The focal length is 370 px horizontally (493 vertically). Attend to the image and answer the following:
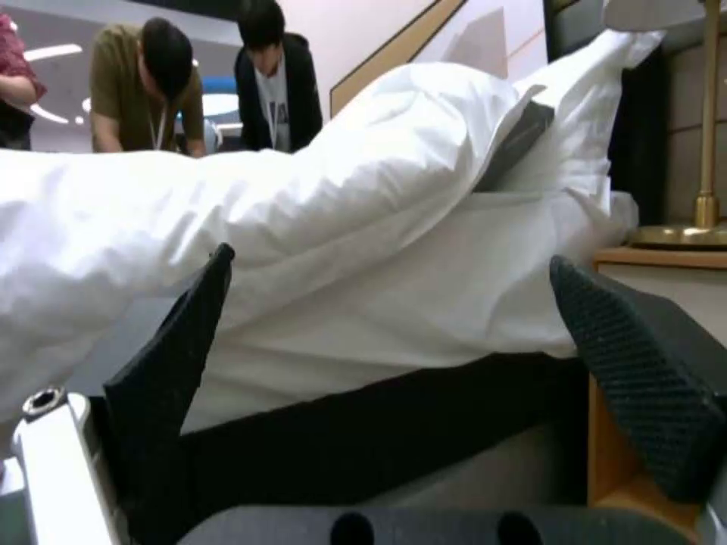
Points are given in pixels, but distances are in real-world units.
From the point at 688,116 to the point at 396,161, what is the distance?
690 mm

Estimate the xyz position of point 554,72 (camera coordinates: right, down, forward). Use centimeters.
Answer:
(38.8, -30.8, 74.9)

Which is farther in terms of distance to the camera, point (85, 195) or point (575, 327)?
point (85, 195)

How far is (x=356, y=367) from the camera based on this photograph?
41.4 centimetres

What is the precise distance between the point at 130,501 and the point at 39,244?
12.26 inches

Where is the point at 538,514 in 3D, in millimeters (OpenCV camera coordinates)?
(23, 24, 48)

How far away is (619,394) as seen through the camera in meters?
0.092

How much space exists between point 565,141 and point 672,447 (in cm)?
71.7

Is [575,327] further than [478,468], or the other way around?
[478,468]

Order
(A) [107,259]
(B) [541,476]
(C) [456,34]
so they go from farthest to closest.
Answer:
1. (C) [456,34]
2. (B) [541,476]
3. (A) [107,259]

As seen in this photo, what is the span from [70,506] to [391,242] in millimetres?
357

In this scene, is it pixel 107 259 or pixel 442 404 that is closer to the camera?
pixel 107 259

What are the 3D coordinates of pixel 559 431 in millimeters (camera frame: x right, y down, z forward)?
(325, 199, 613)

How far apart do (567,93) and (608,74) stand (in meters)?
0.085

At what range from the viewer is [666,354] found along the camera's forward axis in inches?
2.99

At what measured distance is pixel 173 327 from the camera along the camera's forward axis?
0.090 metres

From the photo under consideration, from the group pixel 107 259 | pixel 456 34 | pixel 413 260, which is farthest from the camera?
pixel 456 34

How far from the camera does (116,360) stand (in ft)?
0.257

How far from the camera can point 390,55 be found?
4.246ft

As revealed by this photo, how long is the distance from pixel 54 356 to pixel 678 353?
0.385 m

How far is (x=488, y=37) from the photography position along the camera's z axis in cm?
94.5

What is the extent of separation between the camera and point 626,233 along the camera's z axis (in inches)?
25.19

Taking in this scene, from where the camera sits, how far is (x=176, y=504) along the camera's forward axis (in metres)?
0.350
